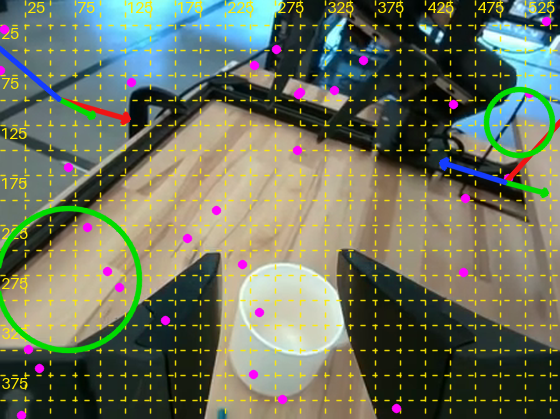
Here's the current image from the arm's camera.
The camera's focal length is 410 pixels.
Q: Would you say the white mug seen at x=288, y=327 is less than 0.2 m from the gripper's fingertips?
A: No.
